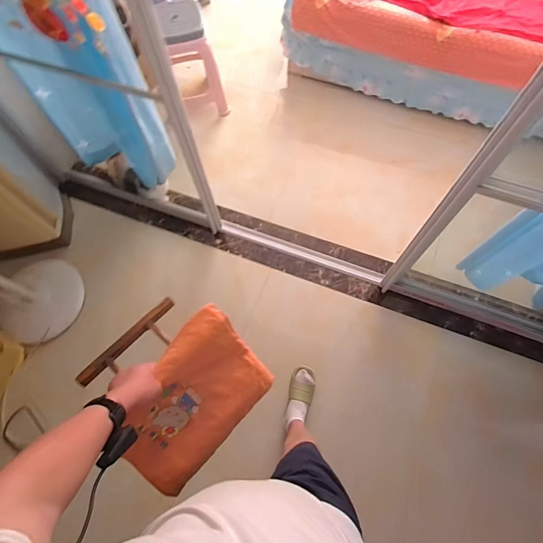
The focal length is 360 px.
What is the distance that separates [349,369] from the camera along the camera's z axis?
4.934 ft

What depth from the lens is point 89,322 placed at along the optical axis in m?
1.521

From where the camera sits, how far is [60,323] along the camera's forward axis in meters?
1.559

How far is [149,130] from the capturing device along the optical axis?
1.456 meters

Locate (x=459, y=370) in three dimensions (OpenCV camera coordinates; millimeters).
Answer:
(785, 416, 1501)

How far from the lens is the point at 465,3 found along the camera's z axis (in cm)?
165.8

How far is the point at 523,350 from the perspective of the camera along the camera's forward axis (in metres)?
1.506

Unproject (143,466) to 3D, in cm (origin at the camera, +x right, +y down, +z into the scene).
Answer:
(-26.7, 40.5, 74.5)

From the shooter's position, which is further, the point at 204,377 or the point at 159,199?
the point at 159,199

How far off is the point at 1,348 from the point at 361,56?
83.71 inches

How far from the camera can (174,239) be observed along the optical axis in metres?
1.835

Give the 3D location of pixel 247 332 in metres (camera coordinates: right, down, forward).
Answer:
(-0.106, 0.268, 1.581)

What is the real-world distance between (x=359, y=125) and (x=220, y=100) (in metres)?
0.793

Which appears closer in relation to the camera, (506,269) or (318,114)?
(506,269)

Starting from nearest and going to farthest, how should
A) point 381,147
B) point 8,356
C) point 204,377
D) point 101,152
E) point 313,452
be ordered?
1. point 204,377
2. point 313,452
3. point 8,356
4. point 101,152
5. point 381,147

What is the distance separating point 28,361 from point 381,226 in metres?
1.660

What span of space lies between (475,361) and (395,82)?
147.6 cm

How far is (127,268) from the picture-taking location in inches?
66.64

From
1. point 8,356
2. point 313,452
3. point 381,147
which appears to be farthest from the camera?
point 381,147

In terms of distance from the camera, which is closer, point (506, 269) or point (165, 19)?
point (506, 269)

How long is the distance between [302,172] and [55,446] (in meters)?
1.705

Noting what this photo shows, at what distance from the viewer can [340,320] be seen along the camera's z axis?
61.36 inches

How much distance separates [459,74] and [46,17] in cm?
176.7
